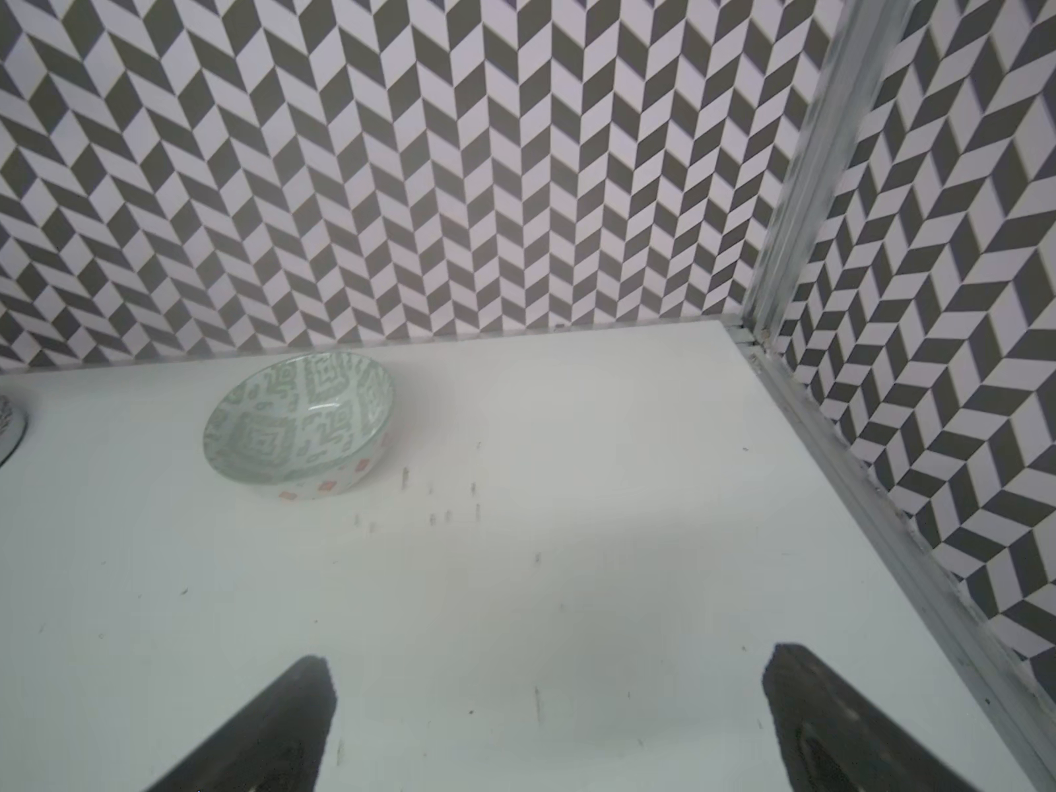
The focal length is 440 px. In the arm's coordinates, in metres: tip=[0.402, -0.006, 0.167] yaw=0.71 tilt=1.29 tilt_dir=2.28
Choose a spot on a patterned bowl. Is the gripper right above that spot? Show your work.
Patterned bowl: pixel (301, 425)
Where the gripper would land: below the image
Offset right in the image ~ -0.162 m
Offset up in the image ~ 0.208 m
Image right, in the arm's axes = (cos(yaw), sin(yaw)) = (cos(0.71), sin(0.71)) = (0.758, 0.652)
Image up, in the arm's axes = (-sin(yaw), cos(yaw)) = (-0.652, 0.758)
Move = offset right * image right + offset up * image up = -0.162 * (0.758, 0.652) + 0.208 * (-0.652, 0.758) = (-0.258, 0.052) m
New position = tip + move = (0.402, -0.006) + (-0.258, 0.052) = (0.144, 0.046) m
Length of the move = sqrt((-0.258)**2 + 0.052**2) = 0.263 m
Lined up (within 0.02 m)? 0.263 >= 0.02, so no
